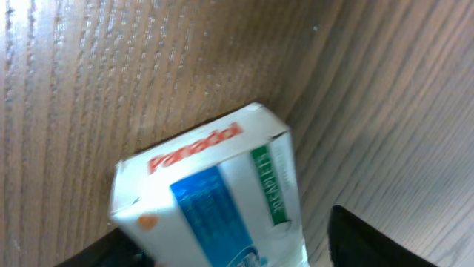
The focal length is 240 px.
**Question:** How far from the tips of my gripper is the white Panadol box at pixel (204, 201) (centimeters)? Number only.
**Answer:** 3.5

